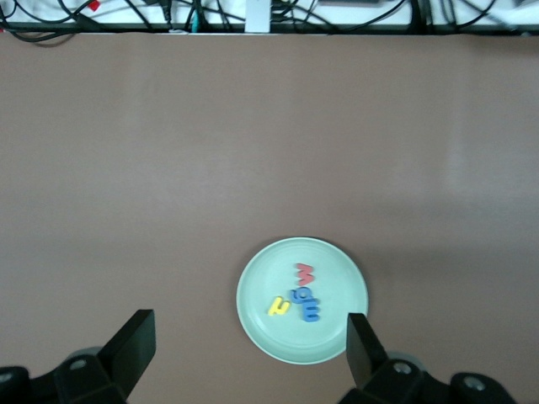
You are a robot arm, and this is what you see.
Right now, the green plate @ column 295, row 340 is 40 centimeters from the gripper tips.
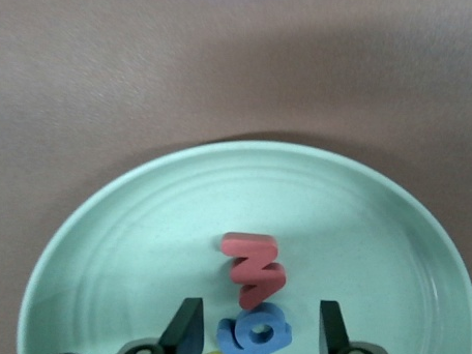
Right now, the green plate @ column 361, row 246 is 6 centimeters from the gripper tips.
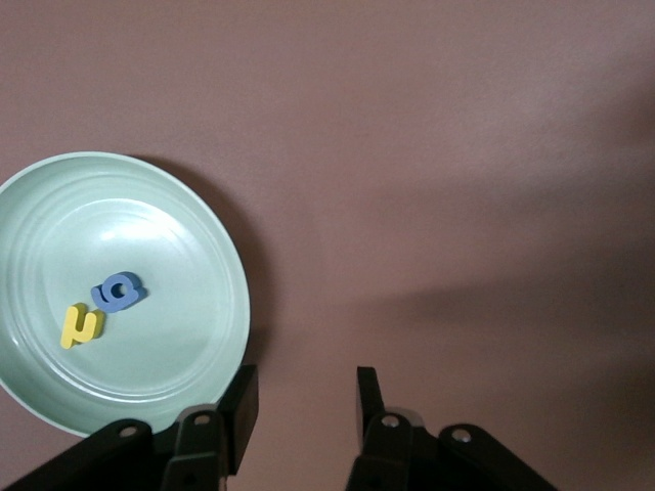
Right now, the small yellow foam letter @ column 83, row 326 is 21 centimeters from the gripper tips.
